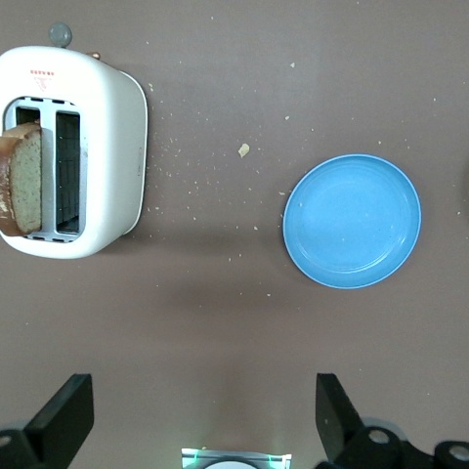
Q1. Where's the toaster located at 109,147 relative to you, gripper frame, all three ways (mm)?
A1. left 118 millimeters, up 138 millimeters, forward 250 millimeters

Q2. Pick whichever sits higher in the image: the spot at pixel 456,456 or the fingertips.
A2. the fingertips

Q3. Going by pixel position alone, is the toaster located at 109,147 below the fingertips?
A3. no

